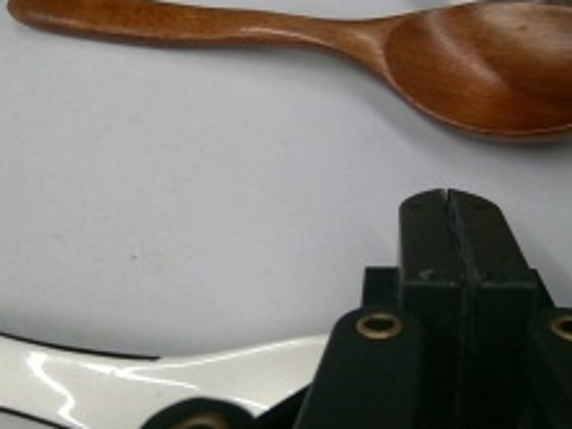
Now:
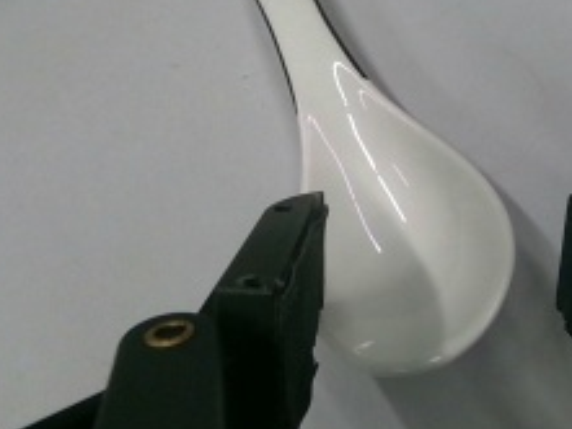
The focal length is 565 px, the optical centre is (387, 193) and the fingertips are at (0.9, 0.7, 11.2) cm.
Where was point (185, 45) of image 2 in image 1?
[70, 211]
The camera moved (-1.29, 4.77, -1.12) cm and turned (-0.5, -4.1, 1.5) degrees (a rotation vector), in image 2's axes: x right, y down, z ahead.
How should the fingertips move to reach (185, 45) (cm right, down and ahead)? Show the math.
In image 1: (70, 211)
Lens distortion: small
Corrected for the turn = (70, 211) rotated by (0.5, 4.1, -1.5) degrees = (122, 213)
Parallax in y = 213 - 45 = 168 px
Pixels from centre = 213 - 193 = 20 px
Depth = (focal length * move down - pixels from centre * move ahead) / parallax = (565 * 4.77 - 20 * (-1.12)) / 168 = (2695.05 - (-22.4)) / 168 = 2717.45 / 168 = 16.2 cm
Right of the camera = (x - centre x) * depth / focal length = (185 - 387) * 16.2 / 565 = -5.8 cm
Down from the camera = (y - centre y) * depth / focal length = (45 - 193) * 16.2 / 565 = -4.2 cm
From the fingertips = (right, down, depth) - fingertips = (-5.8, -4.2, 16.2) - (0.9, 0.7, 11.2) = (-6.7, -4.9, 5.0) cm
Between the fingers? no
